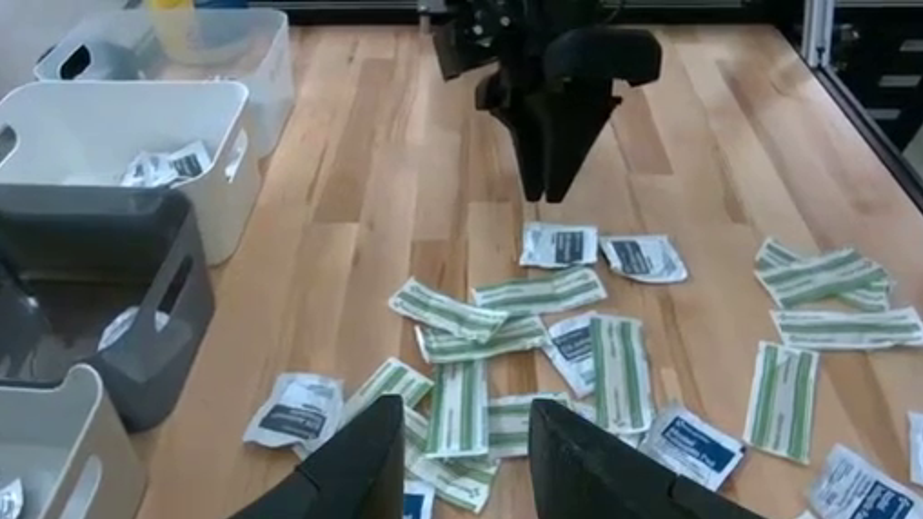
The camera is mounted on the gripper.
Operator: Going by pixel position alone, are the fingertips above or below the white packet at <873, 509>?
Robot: Above
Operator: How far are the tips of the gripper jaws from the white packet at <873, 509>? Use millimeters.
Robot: Around 308 mm
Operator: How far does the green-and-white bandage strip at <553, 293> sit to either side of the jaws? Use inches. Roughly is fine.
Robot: 3 in right
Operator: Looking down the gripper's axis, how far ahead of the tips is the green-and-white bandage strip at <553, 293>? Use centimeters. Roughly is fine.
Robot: Around 30 cm
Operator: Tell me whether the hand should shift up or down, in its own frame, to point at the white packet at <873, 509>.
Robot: Down
